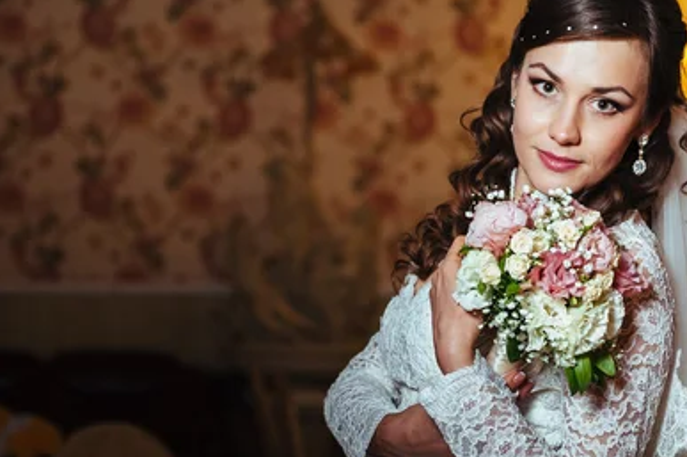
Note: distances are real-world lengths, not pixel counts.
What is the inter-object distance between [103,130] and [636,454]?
15.4 feet

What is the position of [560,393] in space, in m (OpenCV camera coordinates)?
(0.29, 0.22, 1.99)

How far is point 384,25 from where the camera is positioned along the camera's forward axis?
6329 millimetres

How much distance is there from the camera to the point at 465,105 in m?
6.35

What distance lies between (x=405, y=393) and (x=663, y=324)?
0.44m

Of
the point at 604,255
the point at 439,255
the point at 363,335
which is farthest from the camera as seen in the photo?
the point at 363,335

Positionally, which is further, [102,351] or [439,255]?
[102,351]

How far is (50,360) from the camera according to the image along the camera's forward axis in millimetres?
6190

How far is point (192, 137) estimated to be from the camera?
20.6ft

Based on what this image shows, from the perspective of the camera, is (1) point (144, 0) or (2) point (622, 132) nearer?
(2) point (622, 132)

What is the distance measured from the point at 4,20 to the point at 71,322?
4.36 ft

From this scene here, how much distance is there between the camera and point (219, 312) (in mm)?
6294

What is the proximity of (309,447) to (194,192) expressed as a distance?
1.27 metres

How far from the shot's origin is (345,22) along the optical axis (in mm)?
6316

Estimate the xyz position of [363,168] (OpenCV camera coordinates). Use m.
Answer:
(0.08, -0.26, 6.32)

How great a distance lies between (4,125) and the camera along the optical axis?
623 cm

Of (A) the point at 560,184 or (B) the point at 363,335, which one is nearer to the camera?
(A) the point at 560,184

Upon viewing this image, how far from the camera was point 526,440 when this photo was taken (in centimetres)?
182

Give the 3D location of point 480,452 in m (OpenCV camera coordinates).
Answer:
(0.17, 0.28, 1.82)

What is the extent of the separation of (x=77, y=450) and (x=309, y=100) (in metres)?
2.78

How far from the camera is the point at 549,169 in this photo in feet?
6.37

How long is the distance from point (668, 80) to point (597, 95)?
0.35 feet

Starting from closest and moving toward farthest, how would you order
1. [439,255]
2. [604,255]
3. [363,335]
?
[604,255] < [439,255] < [363,335]
